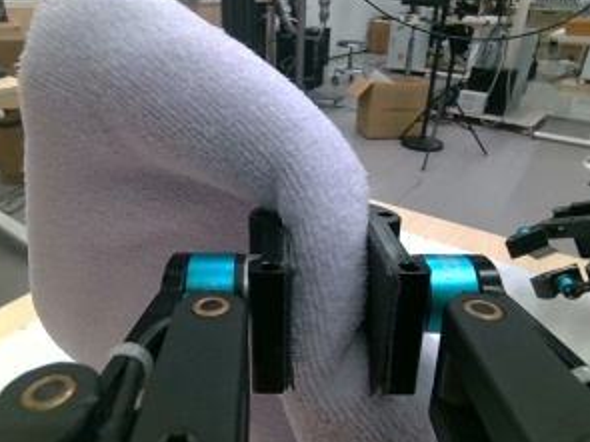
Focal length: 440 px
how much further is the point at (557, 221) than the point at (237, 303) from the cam 0.38 metres
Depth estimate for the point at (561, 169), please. 2.51 metres
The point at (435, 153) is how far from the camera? 2.67 metres
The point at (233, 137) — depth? 0.09 metres
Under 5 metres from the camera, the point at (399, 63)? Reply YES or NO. YES
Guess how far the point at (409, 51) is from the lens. 3.54 metres
